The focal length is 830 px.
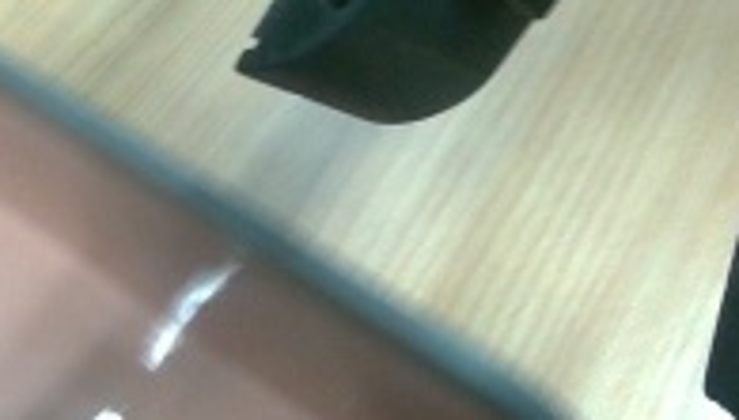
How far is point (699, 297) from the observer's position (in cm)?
23.0

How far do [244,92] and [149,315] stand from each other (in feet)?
0.26

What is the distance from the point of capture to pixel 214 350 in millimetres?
219

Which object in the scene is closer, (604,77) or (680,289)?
(680,289)

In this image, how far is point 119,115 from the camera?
0.25 meters

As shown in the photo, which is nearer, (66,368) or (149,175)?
(149,175)

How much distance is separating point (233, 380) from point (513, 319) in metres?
0.08

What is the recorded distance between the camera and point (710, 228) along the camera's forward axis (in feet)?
0.79

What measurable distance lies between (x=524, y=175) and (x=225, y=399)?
10.6cm

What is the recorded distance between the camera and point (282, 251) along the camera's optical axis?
0.14 meters

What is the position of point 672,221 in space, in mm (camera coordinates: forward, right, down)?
(240, 82, 3)

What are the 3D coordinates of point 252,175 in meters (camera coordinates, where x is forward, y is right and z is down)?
(0.245, -0.036, -0.010)

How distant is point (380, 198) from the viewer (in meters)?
0.24

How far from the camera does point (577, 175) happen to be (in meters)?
0.25

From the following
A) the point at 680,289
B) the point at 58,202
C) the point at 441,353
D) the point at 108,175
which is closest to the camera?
the point at 441,353

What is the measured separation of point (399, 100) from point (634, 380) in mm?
162

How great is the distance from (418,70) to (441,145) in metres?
0.17

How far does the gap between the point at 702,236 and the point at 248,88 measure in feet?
0.45

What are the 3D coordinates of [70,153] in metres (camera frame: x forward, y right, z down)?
(0.164, -0.062, -0.012)

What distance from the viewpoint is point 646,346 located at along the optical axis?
224 millimetres

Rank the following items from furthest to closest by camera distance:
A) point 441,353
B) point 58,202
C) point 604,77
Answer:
point 604,77 > point 58,202 > point 441,353

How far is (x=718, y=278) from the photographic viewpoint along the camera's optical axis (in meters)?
0.23

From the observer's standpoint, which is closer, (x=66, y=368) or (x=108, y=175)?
(x=108, y=175)
